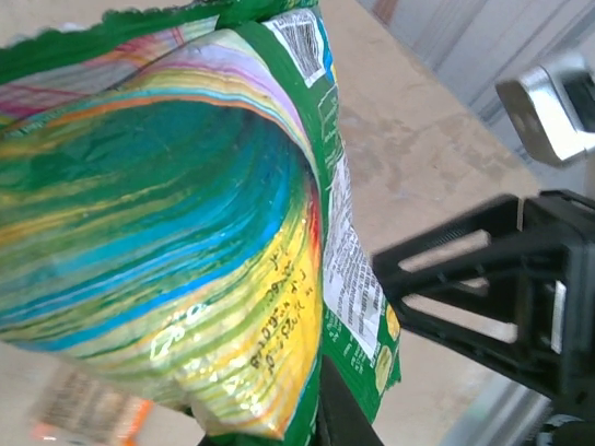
Point to the green packet. Answer: x=158, y=221
the depth at the point at x=559, y=260? Answer: 14.9 centimeters
